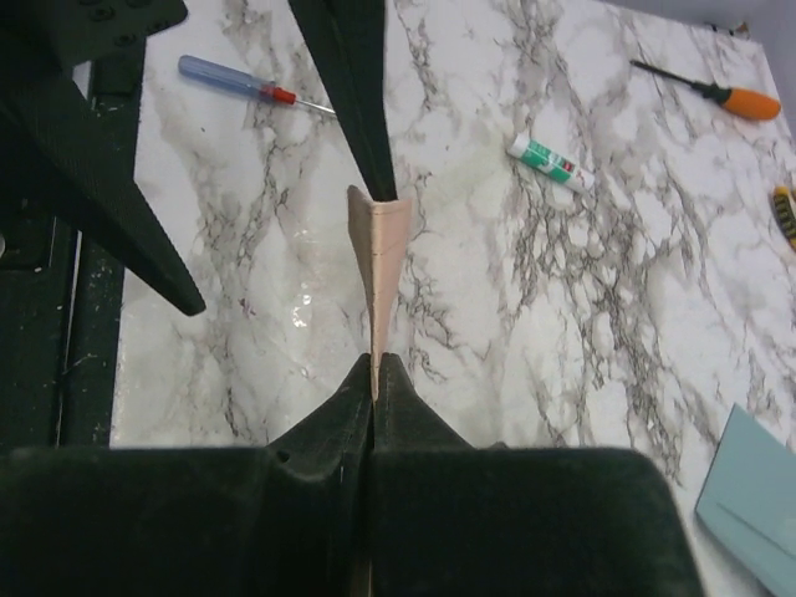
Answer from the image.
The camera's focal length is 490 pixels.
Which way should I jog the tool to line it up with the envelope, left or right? Right.
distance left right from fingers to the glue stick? Right: 116 millimeters.
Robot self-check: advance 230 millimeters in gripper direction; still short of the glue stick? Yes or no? Yes.
